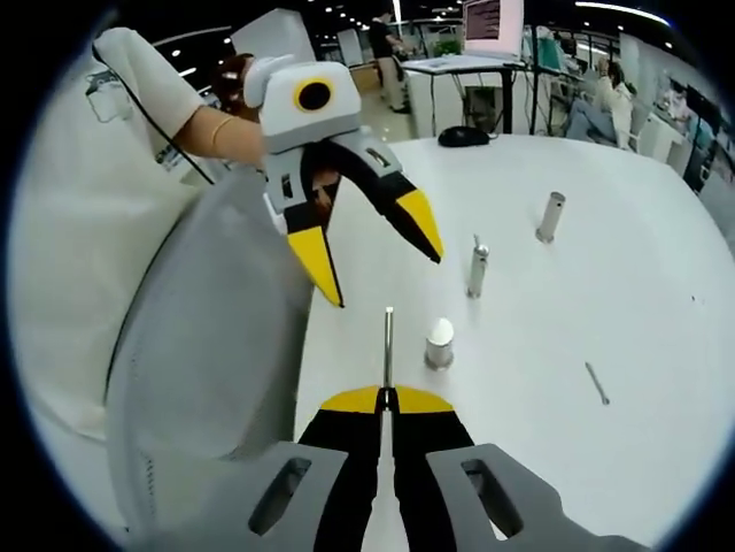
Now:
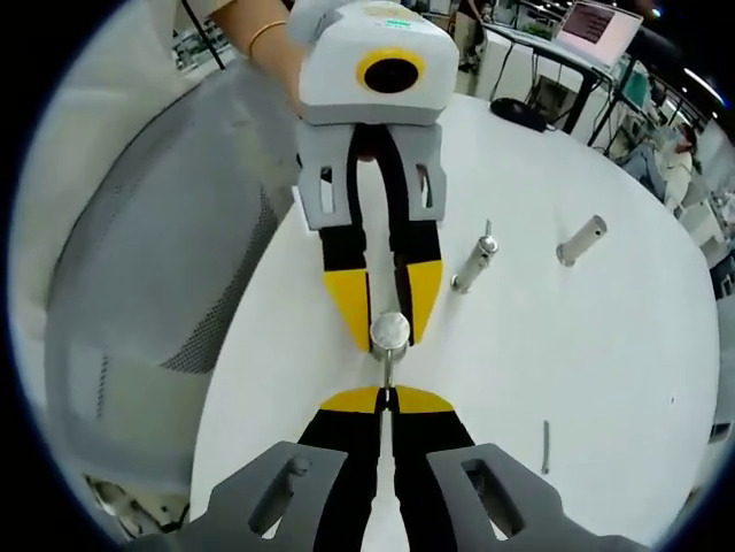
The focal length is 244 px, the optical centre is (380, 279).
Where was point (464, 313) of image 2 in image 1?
[485, 312]
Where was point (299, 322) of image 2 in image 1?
[358, 369]
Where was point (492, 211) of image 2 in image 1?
[474, 226]
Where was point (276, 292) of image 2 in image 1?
[328, 353]
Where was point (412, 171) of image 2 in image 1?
moved
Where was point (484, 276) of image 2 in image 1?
[487, 276]
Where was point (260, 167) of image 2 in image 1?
[272, 256]
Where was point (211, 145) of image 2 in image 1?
[227, 245]
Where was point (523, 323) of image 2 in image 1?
[533, 300]
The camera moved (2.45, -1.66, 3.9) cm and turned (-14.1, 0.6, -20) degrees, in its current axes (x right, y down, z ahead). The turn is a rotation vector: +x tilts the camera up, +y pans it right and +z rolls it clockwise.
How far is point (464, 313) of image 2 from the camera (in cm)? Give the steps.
Same point in image 1: (485, 312)
Lens distortion: too large to triangulate
Depth by eye ≈ 18.5 cm
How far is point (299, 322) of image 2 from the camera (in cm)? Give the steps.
Same point in image 1: (358, 369)
Lens distortion: small
Corrected for the turn = (358, 369) rotated by (14.1, -0.6, 20) degrees = (339, 294)
Parallax in x = 339 − 299 = 40 px
Pixels from centre = 339 − 380 = -41 px
Depth = (focal length × move right − pixels from centre × move ahead) ÷ parallax = (244 × 2.45 − (-41) × 3.9) ÷ 40 = (597.8 − (-159.9)) ÷ 40 = 757.7 ÷ 40 = 18.9 cm
